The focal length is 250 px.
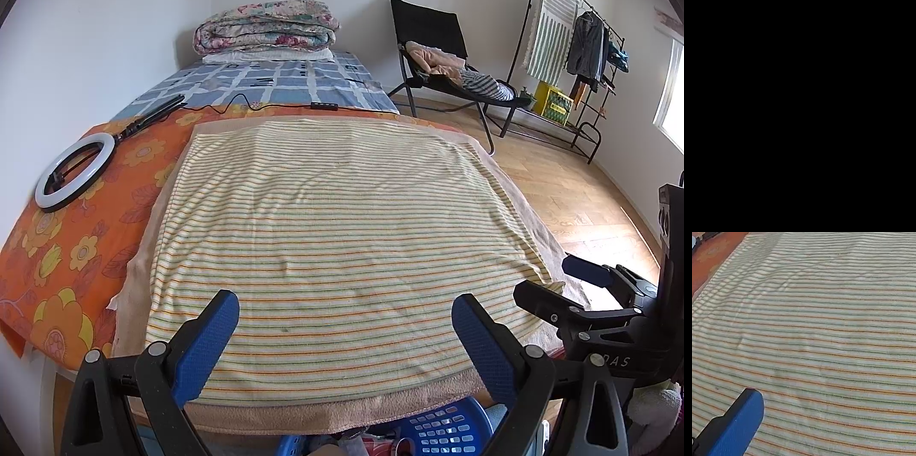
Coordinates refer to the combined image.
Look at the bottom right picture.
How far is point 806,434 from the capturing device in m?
0.224

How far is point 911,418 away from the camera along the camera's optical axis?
199 mm

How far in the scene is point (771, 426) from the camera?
241mm

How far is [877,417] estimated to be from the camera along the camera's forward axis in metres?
0.211

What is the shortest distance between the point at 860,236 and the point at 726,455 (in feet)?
1.336

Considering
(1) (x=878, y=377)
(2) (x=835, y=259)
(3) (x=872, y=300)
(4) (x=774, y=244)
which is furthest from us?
(4) (x=774, y=244)

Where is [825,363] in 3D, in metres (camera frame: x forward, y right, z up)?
(0.263, 0.022, -0.020)

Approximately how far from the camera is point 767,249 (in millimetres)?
463

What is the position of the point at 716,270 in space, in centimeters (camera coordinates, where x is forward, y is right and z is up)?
(48.2, -18.7, 14.2)

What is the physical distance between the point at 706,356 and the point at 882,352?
23.1 cm

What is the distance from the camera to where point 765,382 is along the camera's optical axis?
276 mm

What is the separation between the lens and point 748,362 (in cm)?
29.9

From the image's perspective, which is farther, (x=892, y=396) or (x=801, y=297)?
(x=801, y=297)

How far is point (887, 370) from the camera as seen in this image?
235 mm

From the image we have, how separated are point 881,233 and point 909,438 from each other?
344 millimetres

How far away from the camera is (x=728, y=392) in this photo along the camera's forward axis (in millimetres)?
284

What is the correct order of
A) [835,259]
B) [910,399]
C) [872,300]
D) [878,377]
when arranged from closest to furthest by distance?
1. [910,399]
2. [878,377]
3. [872,300]
4. [835,259]

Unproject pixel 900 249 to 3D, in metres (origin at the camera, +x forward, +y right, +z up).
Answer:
(0.350, 0.147, 0.148)

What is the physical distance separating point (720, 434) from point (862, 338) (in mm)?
211

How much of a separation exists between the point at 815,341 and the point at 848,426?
10.8cm

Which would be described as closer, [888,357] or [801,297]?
[888,357]

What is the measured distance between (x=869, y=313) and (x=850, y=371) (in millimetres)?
82

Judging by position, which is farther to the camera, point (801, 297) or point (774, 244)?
point (774, 244)
